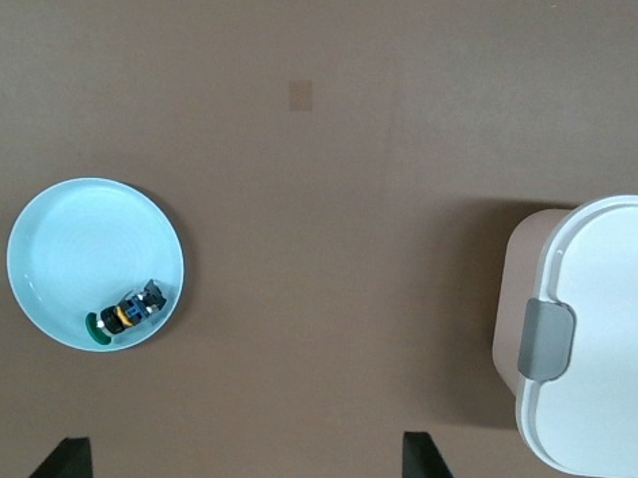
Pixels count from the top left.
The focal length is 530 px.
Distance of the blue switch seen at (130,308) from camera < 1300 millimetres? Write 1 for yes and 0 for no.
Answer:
1
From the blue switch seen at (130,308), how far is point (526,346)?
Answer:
approximately 367 millimetres
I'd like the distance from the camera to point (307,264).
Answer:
approximately 560 millimetres
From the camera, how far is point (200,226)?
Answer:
approximately 547 millimetres
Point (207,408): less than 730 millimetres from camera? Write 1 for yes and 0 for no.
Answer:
1
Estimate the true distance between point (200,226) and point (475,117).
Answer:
approximately 305 millimetres
